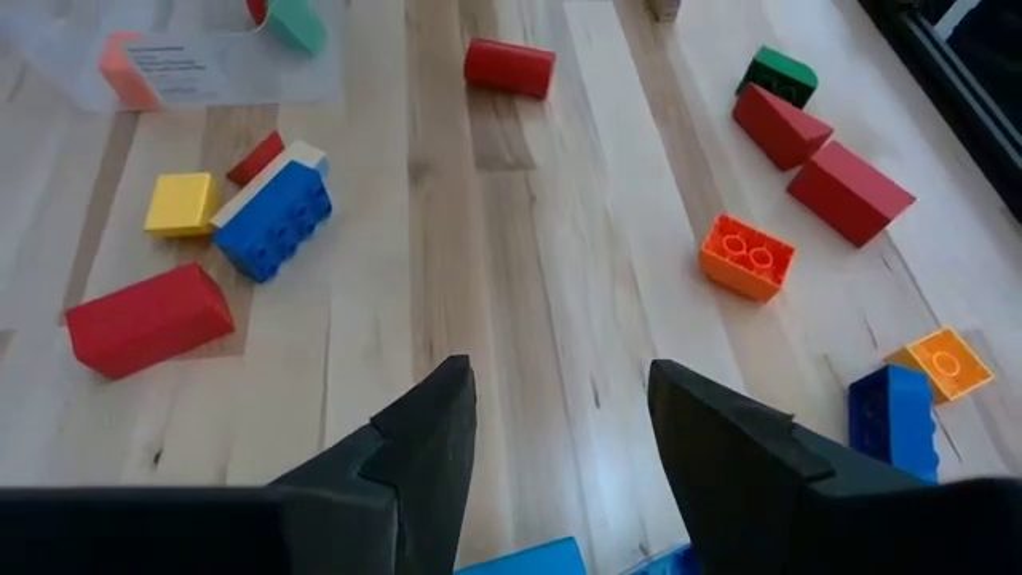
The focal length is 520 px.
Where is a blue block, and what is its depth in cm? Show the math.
Position in the image: (278, 218)
Edge pixels: (234, 265), (321, 178)
Span in pixels = sqrt((321 - 234)^2 + (265 - 178)^2) = 123 px
Physical span: about 6.7 cm
Depth = focal length * physical span / span in pixels = 520 * 6.7 / 123 = 28.3 cm
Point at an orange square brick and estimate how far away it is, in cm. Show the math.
Position in the image: (743, 256)
Edge pixels: (706, 241), (785, 279)
Span in pixels = sqrt((785 - 706)^2 + (279 - 241)^2) = 88 px
Physical span: about 4.8 cm
Depth = focal length * physical span / span in pixels = 520 * 4.8 / 88 = 28.4 cm
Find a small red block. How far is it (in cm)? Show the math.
Position in the image: (267, 150)
Edge pixels: (233, 182), (280, 138)
Span in pixels = sqrt((280 - 233)^2 + (182 - 138)^2) = 64 px
Physical span: about 4.0 cm
Depth = focal length * physical span / span in pixels = 520 * 4.0 / 64 = 32.5 cm
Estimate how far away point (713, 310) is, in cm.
30.1
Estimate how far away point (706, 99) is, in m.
0.390
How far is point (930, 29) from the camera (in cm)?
41.7
